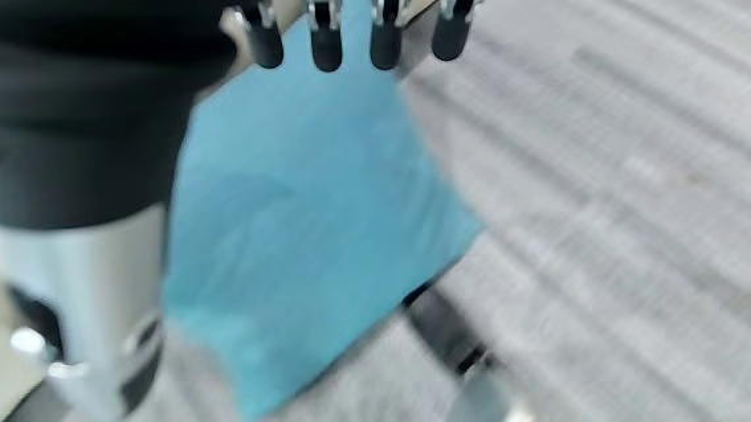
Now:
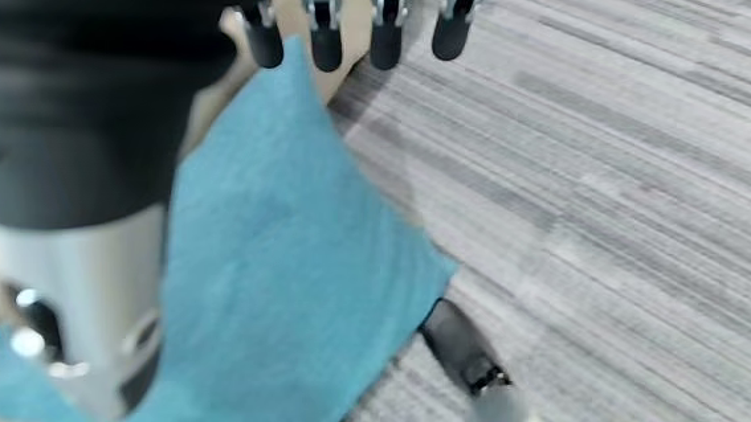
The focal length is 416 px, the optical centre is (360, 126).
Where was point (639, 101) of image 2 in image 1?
[702, 92]
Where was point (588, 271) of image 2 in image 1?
[617, 251]
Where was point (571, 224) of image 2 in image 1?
[608, 204]
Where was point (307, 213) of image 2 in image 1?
[353, 137]
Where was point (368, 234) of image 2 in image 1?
[406, 170]
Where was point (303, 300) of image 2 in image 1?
[338, 217]
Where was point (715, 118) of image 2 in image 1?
out of view
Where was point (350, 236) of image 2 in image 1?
[389, 167]
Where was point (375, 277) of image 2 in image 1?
[406, 212]
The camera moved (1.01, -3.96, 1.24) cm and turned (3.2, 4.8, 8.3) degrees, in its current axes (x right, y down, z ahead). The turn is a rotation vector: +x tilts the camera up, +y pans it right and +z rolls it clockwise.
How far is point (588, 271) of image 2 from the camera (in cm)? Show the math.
In image 1: (617, 251)
Lens distortion: small
Corrected for the turn = (617, 251) rotated by (-3.2, -4.8, -8.3) degrees = (591, 235)
Parallax in y = 235 - 271 = -36 px
Pixels from centre = 235 - 126 = 109 px
Depth = (focal length · move down - pixels from centre · move ahead) / parallax = (416 · (-3.96) - 109 · 1.24) / (-36) = (-1647.36 - 135.16) / (-36) = -1782.52 / (-36) = 49.5 cm
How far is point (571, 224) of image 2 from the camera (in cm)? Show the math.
In image 1: (608, 204)
Lens distortion: small
Corrected for the turn = (608, 204) rotated by (-3.2, -4.8, -8.3) degrees = (575, 191)
Parallax in y = 191 - 224 = -33 px
Pixels from centre = 191 - 126 = 65 px
Depth = (focal length · move down - pixels from centre · move ahead) / parallax = (416 · (-3.96) - 65 · 1.24) / (-33) = (-1647.36 - 80.6) / (-33) = -1727.96 / (-33) = 52.4 cm
